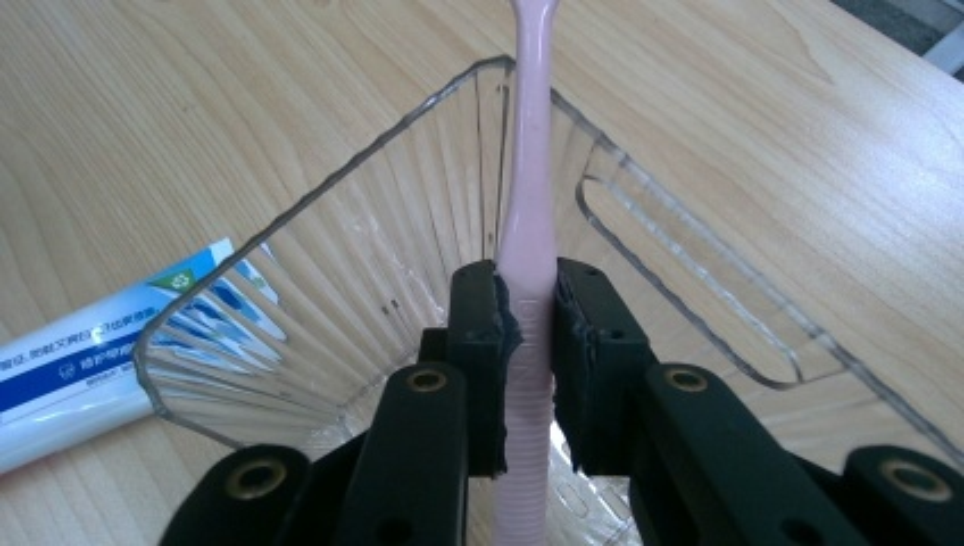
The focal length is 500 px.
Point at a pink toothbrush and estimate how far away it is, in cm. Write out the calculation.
Location: (526, 246)
Endpoints: (498, 272), (555, 273)
Apparent size = sqrt((555 - 498)^2 + (273 - 272)^2) = 57 px
Physical size ≈ 1.1 cm
Distance = focal length * physical size / apparent size = 500 * 1.1 / 57 = 9.6 cm
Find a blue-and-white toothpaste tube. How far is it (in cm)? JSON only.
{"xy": [71, 394], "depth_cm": 16.5}
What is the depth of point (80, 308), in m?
0.202
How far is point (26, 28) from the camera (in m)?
0.259
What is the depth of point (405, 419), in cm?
6.3
